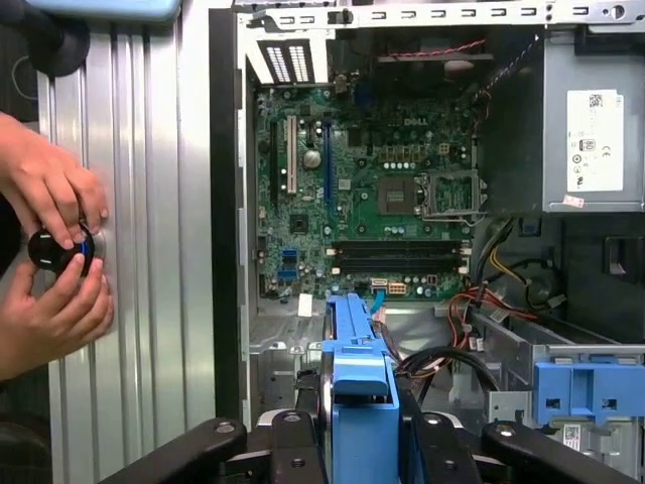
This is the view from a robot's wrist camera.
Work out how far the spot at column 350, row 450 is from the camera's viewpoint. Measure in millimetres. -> 122 mm
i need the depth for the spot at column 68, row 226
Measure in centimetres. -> 43.8 cm
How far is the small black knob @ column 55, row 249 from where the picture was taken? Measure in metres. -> 0.438 m
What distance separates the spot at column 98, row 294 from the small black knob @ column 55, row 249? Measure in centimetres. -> 6.8 cm
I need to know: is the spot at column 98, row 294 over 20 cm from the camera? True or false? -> True
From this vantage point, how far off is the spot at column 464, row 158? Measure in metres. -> 0.447 m
